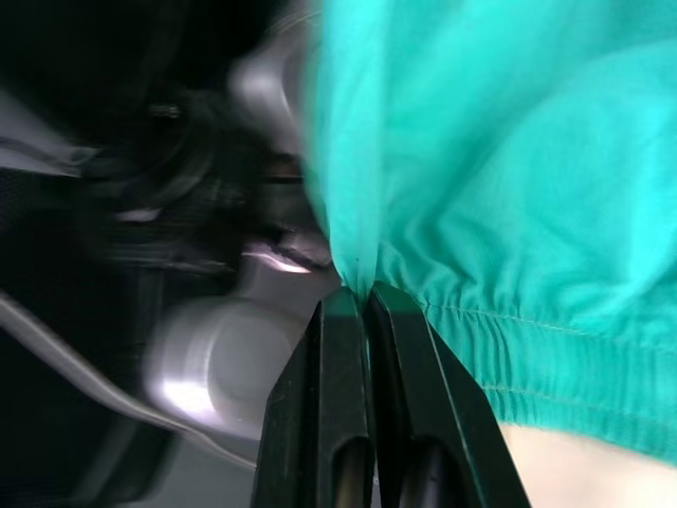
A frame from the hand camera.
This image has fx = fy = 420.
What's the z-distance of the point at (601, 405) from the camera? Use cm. In this image, the depth of the point at (601, 405) is roughly 10.1 centimeters.
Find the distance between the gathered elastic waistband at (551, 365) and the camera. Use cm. The camera sees the gathered elastic waistband at (551, 365) at a depth of 10.3 centimeters.
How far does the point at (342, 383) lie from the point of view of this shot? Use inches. In this image, the depth of the point at (342, 383) is roughly 2.5 inches.
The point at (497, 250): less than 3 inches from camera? Nope.
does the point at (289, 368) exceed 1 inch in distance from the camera Yep.
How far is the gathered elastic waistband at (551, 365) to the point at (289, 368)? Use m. Going straight from the gathered elastic waistband at (551, 365) to the point at (289, 368) covers 0.072 meters.
